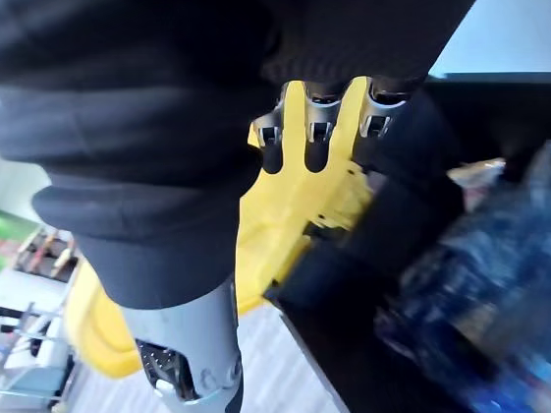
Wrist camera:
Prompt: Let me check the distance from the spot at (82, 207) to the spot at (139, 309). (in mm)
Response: 23 mm.

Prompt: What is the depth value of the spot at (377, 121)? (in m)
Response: 0.154 m.

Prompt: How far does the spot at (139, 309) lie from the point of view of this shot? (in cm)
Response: 5.9 cm.

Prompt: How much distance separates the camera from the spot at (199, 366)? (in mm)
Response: 67 mm.

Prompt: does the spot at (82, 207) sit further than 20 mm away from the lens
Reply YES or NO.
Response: YES.

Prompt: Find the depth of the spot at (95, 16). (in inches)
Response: 1.4 in.

